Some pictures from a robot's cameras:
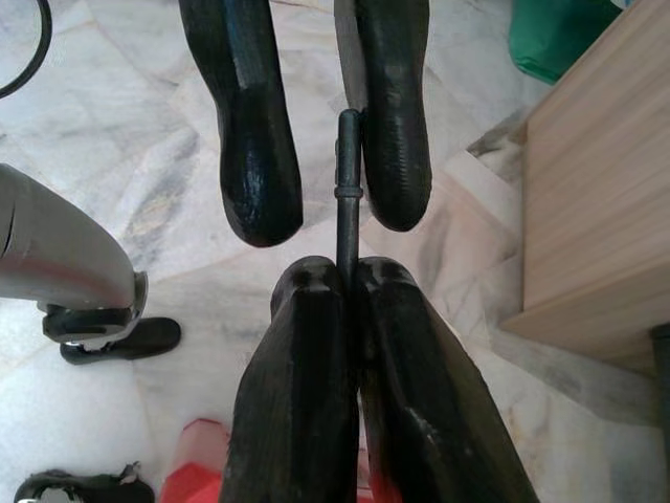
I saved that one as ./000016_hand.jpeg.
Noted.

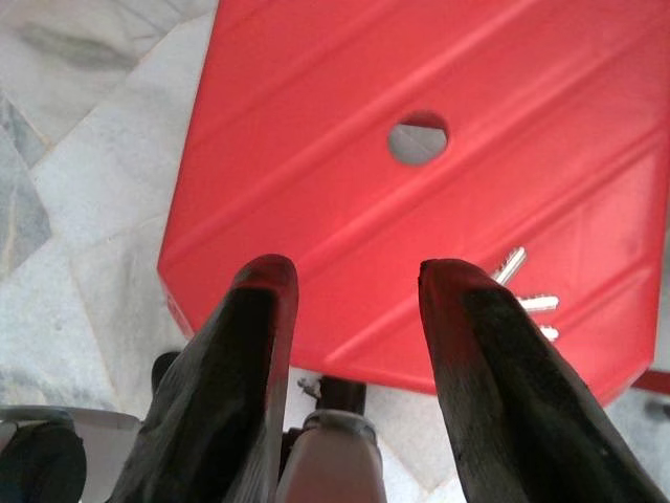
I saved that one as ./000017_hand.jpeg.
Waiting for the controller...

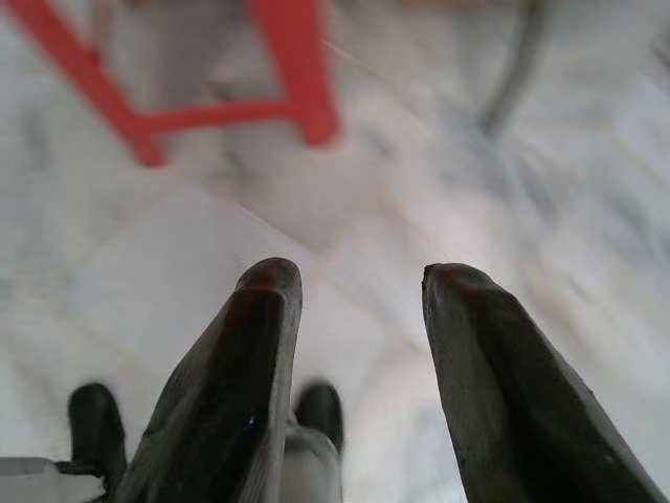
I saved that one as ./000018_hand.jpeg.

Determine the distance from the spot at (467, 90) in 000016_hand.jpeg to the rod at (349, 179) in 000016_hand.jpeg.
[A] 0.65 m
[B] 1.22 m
[B] 1.22 m
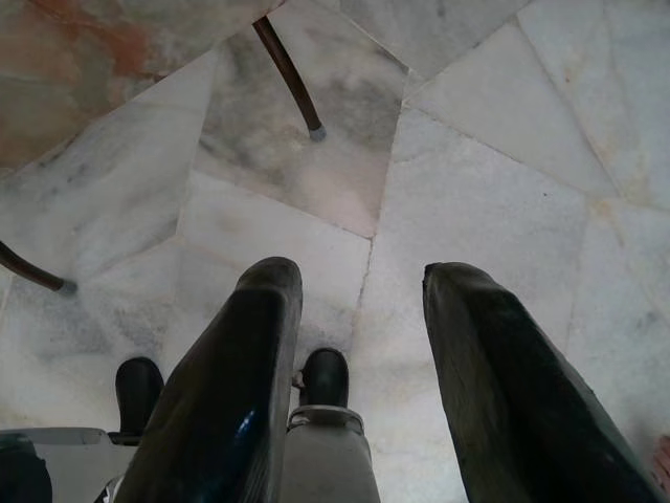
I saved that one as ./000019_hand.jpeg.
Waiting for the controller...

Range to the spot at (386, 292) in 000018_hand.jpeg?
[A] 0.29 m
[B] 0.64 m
[B] 0.64 m
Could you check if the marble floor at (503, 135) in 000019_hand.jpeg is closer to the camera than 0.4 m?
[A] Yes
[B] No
[B] No
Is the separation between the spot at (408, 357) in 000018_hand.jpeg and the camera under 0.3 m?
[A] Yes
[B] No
[B] No
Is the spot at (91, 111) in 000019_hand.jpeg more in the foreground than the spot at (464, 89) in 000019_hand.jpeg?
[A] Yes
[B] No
[A] Yes
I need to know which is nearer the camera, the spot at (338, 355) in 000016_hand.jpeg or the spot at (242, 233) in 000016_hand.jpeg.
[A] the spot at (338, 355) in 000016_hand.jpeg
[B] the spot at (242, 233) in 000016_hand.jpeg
[A] the spot at (338, 355) in 000016_hand.jpeg
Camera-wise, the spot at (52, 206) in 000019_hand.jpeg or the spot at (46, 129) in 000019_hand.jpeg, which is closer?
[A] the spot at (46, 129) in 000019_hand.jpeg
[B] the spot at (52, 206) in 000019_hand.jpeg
[A] the spot at (46, 129) in 000019_hand.jpeg
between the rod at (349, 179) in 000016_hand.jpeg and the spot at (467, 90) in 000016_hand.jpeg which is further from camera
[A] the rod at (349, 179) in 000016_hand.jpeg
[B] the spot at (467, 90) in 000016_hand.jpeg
[B] the spot at (467, 90) in 000016_hand.jpeg
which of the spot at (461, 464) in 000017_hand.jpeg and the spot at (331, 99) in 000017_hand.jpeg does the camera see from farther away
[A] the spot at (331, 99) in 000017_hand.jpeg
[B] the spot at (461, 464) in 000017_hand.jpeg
[A] the spot at (331, 99) in 000017_hand.jpeg
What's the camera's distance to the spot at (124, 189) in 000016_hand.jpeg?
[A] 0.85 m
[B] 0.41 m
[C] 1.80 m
[A] 0.85 m
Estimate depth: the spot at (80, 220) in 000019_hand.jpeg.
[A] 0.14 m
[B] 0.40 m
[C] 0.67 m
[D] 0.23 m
[C] 0.67 m
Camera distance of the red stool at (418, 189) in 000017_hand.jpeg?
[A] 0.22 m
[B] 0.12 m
[A] 0.22 m
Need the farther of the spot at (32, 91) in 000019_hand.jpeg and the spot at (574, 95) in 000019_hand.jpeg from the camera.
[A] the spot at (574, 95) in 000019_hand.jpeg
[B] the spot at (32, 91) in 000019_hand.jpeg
[A] the spot at (574, 95) in 000019_hand.jpeg
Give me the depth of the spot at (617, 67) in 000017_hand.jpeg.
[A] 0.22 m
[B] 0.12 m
[A] 0.22 m
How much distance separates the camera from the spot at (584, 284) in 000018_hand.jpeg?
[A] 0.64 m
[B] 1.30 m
[A] 0.64 m
